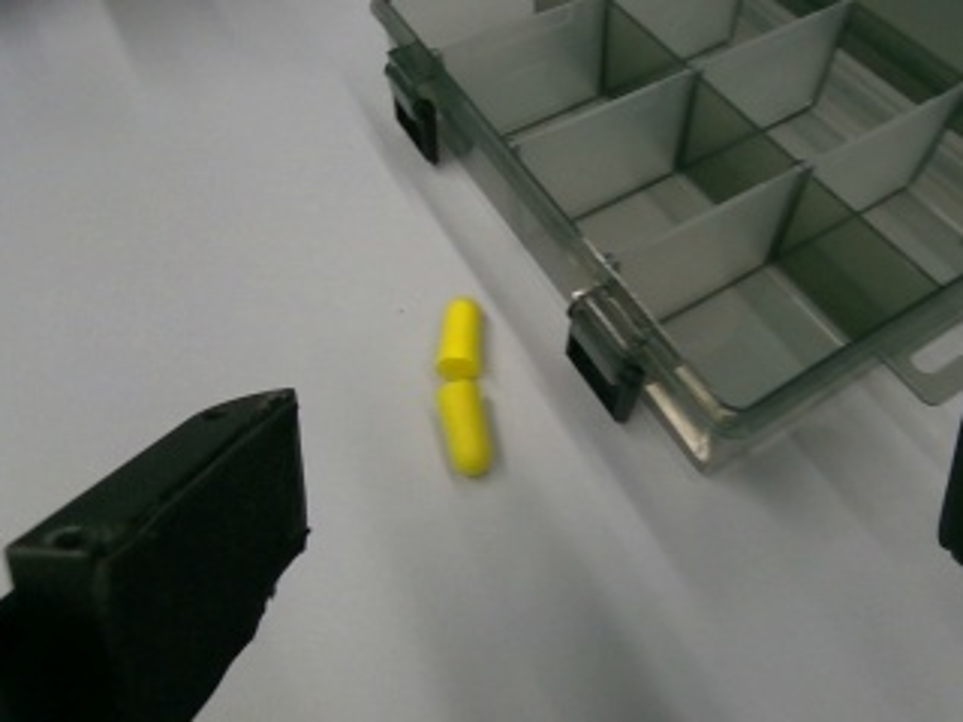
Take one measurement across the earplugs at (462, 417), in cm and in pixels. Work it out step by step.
Actual size ≈ 2.5 cm
Edges: (456, 384), (474, 476)
Size in the image = √((474 - 456)² + (476 - 384)²) = 94 px
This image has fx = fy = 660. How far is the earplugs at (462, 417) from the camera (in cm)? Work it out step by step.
Distance = focal length × actual size / size in the image = 660 × 2.5 / 94 = 17.6 cm
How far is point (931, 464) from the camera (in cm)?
17.4
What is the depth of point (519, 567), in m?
0.163
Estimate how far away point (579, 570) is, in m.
0.162
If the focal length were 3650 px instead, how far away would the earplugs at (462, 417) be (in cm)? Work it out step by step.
Distance = focal length × actual size / size in the image = 3650 × 2.5 / 94 = 97.1 cm
